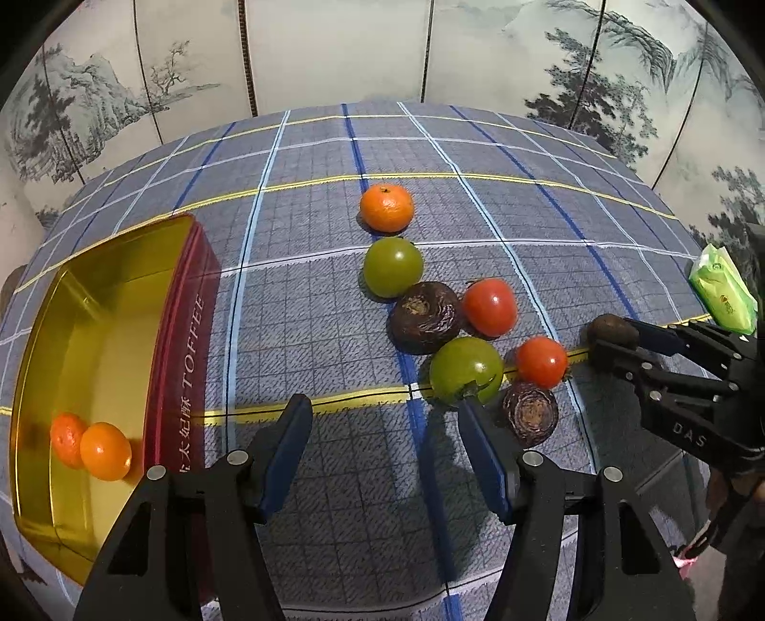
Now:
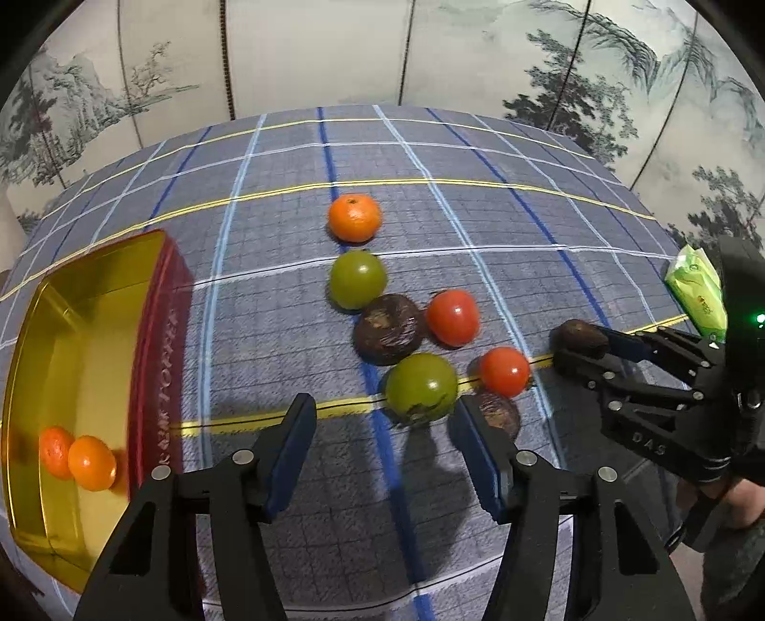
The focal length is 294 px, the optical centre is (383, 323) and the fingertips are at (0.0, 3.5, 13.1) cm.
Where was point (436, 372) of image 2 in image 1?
[483, 355]
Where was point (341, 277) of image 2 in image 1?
[376, 264]
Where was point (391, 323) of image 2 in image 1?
[428, 310]
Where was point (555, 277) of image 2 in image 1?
[585, 272]
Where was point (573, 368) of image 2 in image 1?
[610, 359]
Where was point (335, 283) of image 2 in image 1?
[370, 270]
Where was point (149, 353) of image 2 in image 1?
[172, 340]
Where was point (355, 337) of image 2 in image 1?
[390, 325]
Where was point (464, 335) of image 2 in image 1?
[502, 324]
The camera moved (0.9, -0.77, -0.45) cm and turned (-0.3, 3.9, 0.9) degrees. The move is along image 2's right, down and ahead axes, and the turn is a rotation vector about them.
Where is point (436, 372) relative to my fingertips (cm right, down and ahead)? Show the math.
In image 1: (483, 355)
Lens distortion: too large to triangulate
Estimated depth ≈ 13.5 cm
Right of the camera = (x - centre x) × depth / focal length = (436 - 383) × 13.5 / 294 = 2.4 cm
Down from the camera = (y - centre y) × depth / focal length = (372 - 323) × 13.5 / 294 = 2.2 cm
Offset = (right, down, depth) - fingertips = (2.4, 2.2, 13.5) - (0.0, 3.5, 13.1) = (2.4, -1.3, 0.4) cm
Is that point where the fingertips would close? maybe
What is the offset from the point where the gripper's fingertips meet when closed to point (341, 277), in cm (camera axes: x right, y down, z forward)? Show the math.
In image 1: (376, 264)
Lens distortion: small
Corrected for the turn = (376, 264) rotated by (0.3, -3.9, -0.9) degrees = (355, 262)
Shift in y = 262 - 277 = -15 px
Pixels from centre = 262 - 323 = -61 px
Depth = (focal length × move down - pixels from centre × move ahead) / shift = (294 × (-0.77) - (-61) × (-0.45)) / (-15) = (-226.38 - 27.45) / (-15) = -253.83 / (-15) = 16.9 cm
Right of the camera = (x - centre x) × depth / focal length = (341 - 383) × 16.9 / 294 = -2.4 cm
Down from the camera = (y - centre y) × depth / focal length = (277 - 323) × 16.9 / 294 = -2.6 cm
Offset = (right, down, depth) - fingertips = (-2.4, -2.6, 16.9) - (0.0, 3.5, 13.1) = (-2.4, -6.1, 3.8) cm
Is that point where the fingertips would close? no
